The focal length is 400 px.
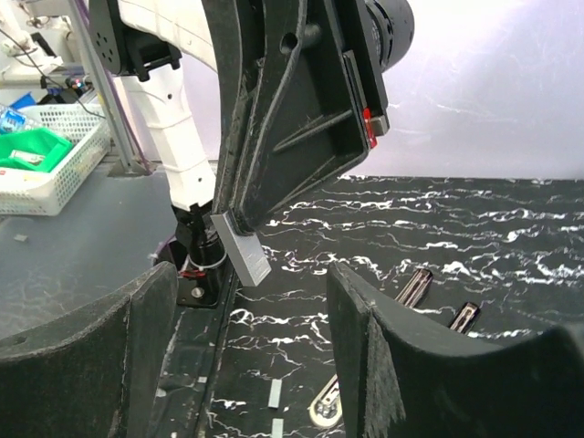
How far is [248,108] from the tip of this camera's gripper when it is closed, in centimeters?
7.6

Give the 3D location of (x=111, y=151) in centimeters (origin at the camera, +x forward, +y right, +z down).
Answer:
(97.6, -45.7, -17.2)

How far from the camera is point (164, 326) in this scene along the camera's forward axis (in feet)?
0.42

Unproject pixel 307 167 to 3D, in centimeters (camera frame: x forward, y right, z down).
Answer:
(18.5, 0.7, -2.4)

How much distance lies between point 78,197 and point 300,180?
811 mm

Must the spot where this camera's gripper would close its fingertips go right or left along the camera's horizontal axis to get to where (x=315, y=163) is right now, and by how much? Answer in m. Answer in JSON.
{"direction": "right", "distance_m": 0.027}

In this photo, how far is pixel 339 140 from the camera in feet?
0.65

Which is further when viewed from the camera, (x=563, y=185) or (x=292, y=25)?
(x=563, y=185)

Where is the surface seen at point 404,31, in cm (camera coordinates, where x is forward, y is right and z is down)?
(25.8, 7.2, -12.0)

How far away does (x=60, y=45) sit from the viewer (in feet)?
4.38

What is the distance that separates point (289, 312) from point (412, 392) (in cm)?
55.2

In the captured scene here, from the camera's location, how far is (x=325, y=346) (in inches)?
21.94

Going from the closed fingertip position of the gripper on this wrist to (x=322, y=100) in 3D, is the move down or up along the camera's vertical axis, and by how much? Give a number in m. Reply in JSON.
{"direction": "up", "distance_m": 0.076}

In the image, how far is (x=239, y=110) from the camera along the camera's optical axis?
178mm

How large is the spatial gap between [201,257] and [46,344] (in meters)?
0.56

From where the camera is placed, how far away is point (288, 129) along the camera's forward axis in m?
0.17

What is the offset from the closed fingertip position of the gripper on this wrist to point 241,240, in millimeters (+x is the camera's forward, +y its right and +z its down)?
(12, -4, -10)

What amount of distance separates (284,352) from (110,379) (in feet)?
1.62

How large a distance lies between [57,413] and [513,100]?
2.914 feet

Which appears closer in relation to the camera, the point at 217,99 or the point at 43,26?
the point at 217,99

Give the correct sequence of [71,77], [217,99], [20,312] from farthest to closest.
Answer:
1. [71,77]
2. [217,99]
3. [20,312]

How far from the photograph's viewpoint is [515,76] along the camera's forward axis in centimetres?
74.7

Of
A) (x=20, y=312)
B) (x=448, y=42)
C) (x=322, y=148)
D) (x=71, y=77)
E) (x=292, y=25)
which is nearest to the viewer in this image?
(x=292, y=25)

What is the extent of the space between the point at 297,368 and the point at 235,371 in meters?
0.08

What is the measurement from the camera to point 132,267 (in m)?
0.68

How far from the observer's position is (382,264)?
672 millimetres

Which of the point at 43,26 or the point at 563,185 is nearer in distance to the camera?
the point at 563,185
